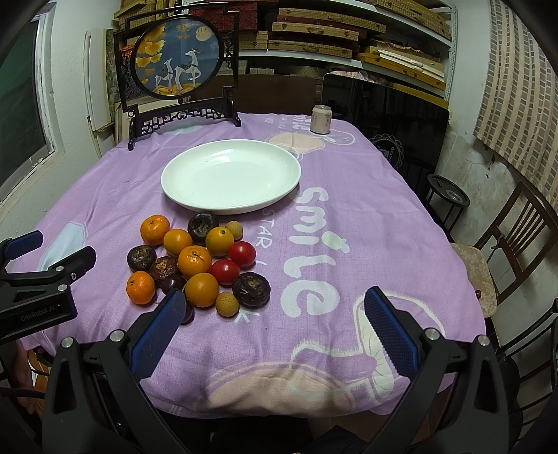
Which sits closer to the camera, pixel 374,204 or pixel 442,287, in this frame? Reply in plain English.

Pixel 442,287 is nearer.

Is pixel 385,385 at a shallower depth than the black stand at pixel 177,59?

Yes.

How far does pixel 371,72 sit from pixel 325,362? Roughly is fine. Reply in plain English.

Estimated: 163 centimeters.

